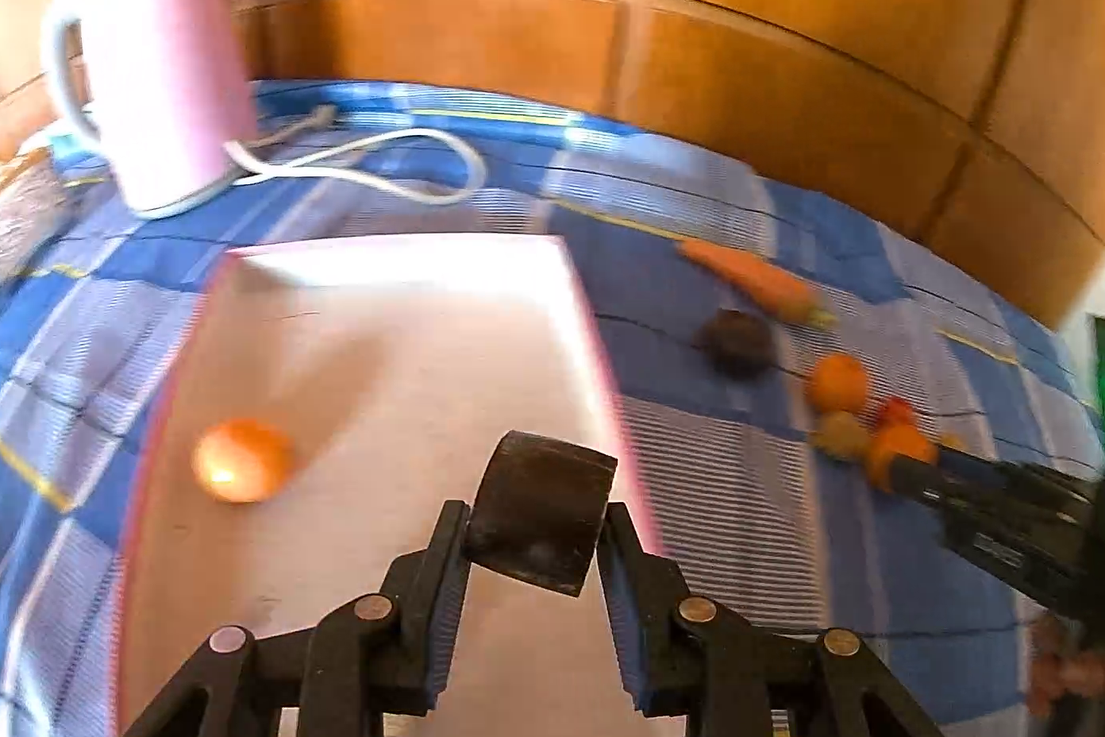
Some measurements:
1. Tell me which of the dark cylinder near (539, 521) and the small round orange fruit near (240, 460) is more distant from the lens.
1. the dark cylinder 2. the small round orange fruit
2
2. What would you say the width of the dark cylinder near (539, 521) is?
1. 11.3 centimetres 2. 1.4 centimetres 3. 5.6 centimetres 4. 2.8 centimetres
4
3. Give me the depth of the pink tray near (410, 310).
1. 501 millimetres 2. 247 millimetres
2
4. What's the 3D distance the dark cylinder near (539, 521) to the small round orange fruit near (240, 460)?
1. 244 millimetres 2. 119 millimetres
2
